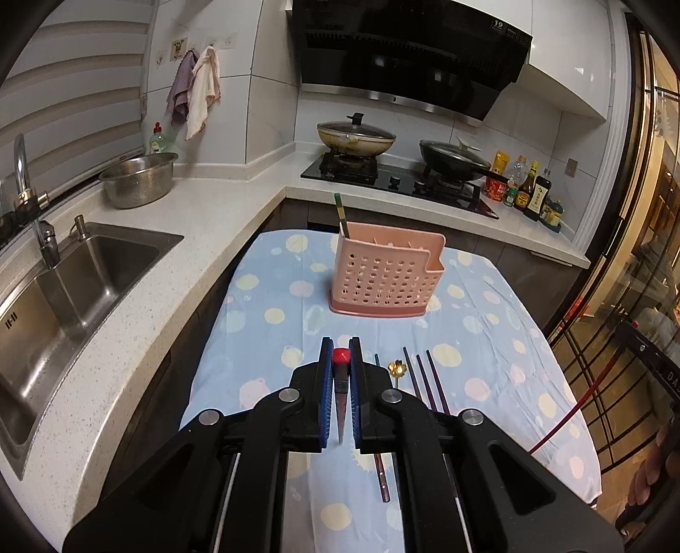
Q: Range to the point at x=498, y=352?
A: 417 mm
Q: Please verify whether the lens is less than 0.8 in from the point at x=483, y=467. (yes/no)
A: No
